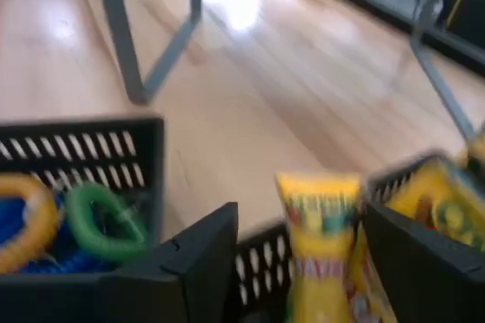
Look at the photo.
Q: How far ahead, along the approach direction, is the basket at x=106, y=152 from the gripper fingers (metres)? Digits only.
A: 0.064
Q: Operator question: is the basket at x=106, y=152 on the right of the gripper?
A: No
